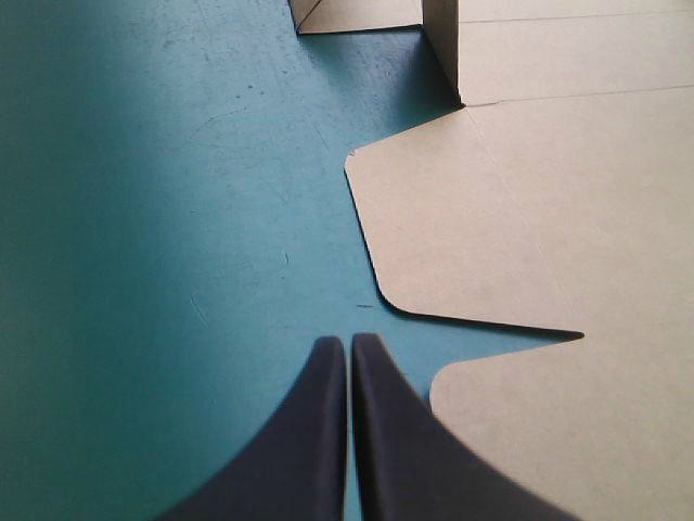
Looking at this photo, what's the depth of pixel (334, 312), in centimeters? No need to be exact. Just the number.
28

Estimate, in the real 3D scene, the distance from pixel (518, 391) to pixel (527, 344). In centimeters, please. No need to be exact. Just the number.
3

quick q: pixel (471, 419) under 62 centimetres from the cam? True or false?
True

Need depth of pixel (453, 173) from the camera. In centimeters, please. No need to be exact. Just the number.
35

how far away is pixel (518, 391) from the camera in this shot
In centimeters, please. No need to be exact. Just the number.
26

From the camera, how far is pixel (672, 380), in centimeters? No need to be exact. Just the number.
27

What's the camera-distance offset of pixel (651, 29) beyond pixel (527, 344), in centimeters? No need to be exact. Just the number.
18

